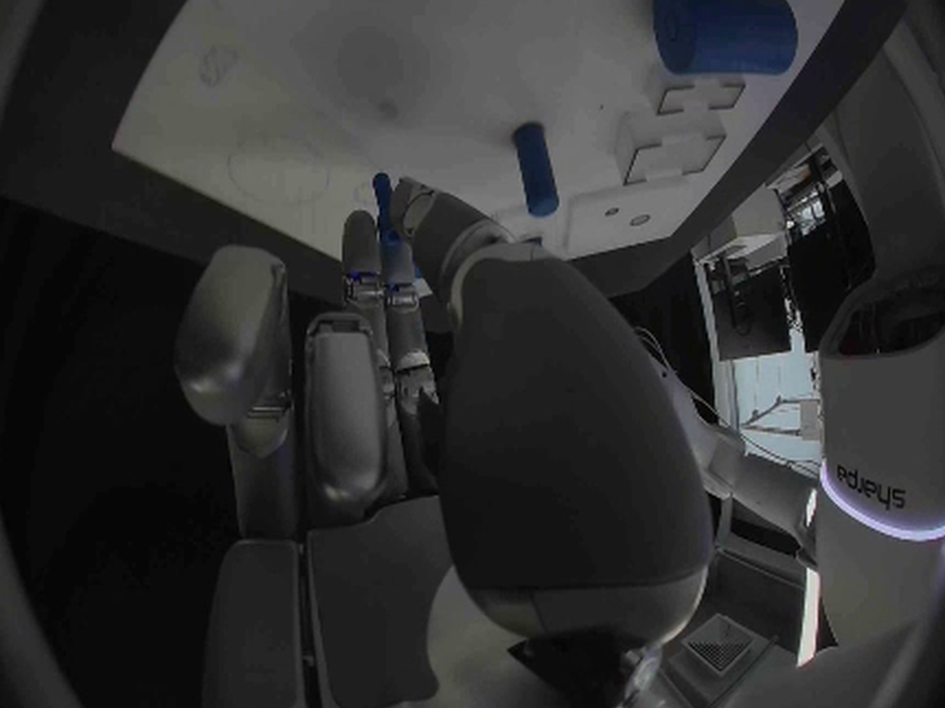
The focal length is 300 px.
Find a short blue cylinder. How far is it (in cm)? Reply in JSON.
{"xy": [540, 185], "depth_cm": 12.7}
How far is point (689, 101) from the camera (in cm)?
11.3
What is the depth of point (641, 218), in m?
0.259
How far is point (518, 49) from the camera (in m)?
0.093
